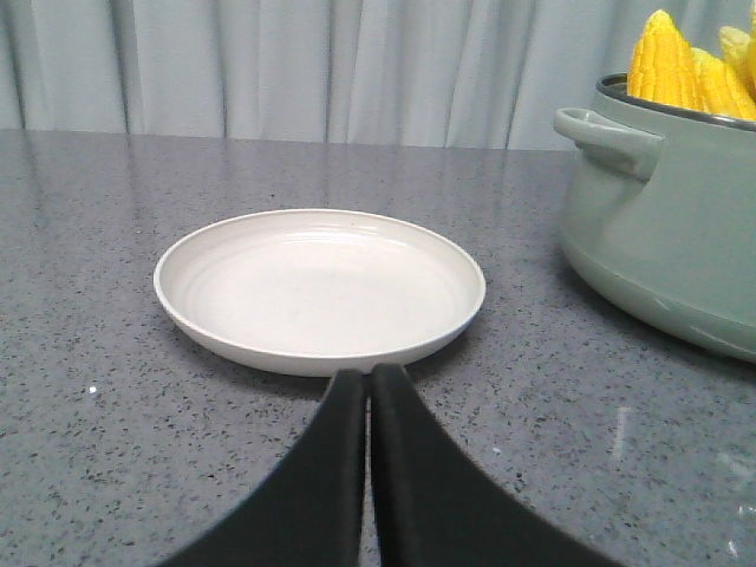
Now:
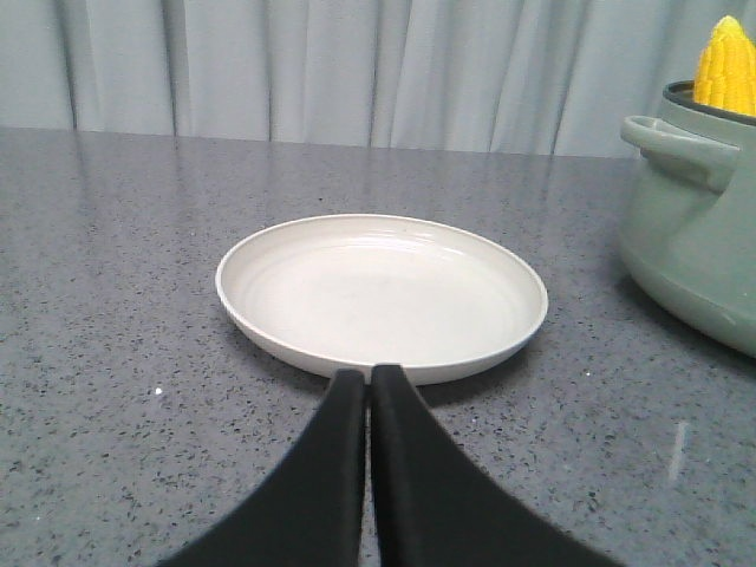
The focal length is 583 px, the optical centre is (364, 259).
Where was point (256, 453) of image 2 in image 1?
[189, 447]
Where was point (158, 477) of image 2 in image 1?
[87, 475]
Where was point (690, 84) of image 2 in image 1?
[623, 77]
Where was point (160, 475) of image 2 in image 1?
[89, 473]
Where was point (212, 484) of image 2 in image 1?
[141, 480]
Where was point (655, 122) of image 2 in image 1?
[587, 114]
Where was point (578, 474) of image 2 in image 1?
[507, 456]
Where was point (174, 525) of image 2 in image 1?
[100, 521]
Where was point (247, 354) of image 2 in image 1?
[186, 351]
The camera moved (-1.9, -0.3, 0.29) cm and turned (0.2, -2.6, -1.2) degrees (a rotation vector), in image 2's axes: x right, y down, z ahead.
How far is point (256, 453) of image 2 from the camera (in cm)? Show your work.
Match in image 1: (189, 447)
Lens distortion: small
Without the rotation = (189, 447) rotated by (-0.2, 2.6, 1.2) degrees = (213, 443)
Parallax in x = 213 − 256 = -43 px
Pixels from centre = 213 − 364 = -151 px
Depth = (focal length × move right − pixels from centre × move ahead) / parallax = (583 × (-1.9) − (-151) × 0.29) / (-43) = (-1107.7 − (-43.79)) / (-43) = -1063.91 / (-43) = 24.7 cm
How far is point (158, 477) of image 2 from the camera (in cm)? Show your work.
Match in image 1: (87, 475)
Lens distortion: small
Without the rotation = (87, 475) rotated by (-0.2, 2.6, 1.2) degrees = (114, 467)
Parallax in x = 114 − 158 = -44 px
Pixels from centre = 114 − 364 = -250 px
Depth = (focal length × move right − pixels from centre × move ahead) / parallax = (583 × (-1.9) − (-250) × 0.29) / (-44) = (-1107.7 − (-72.5)) / (-44) = -1035.2 / (-44) = 23.5 cm
